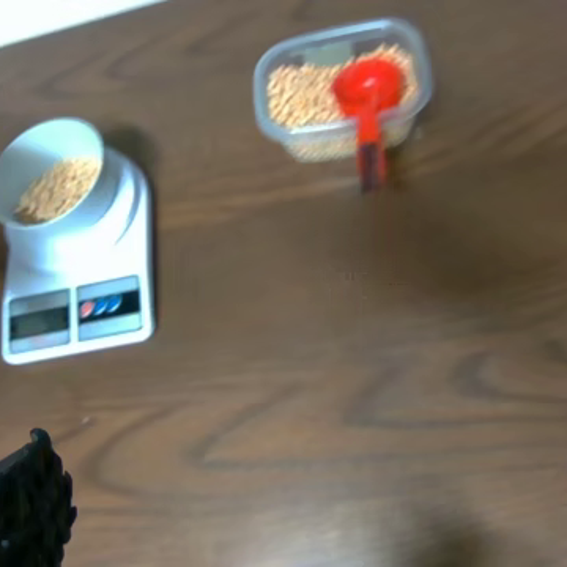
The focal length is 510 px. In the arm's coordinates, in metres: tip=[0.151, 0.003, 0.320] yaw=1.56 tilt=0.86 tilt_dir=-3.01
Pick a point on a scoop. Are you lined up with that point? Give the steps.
Scoop: pixel (370, 79)
Going straight down, the gripper lands at: (376, 500)
Offset right in the picture ≈ 0.018 m
Offset up in the picture ≈ 0.359 m
Picture right, in the arm's axes = (cos(yaw), sin(yaw)) = (cos(1.56), sin(1.56)) = (0.011, 1.000)
Picture up, in the arm's axes = (-sin(yaw), cos(yaw)) = (-1.000, 0.011)
Move = offset right × picture right + offset up × picture up = 0.018 × (0.011, 1.000) + 0.359 × (-1.000, 0.011) = (-0.359, 0.022) m
Target = tip + move = (0.151, 0.003) + (-0.359, 0.022) = (-0.208, 0.025) m
Length of the move = √((-0.359)² + 0.022²) = 0.360 m
Lined up (within 0.02 m)? 0.360 ≥ 0.02, so no
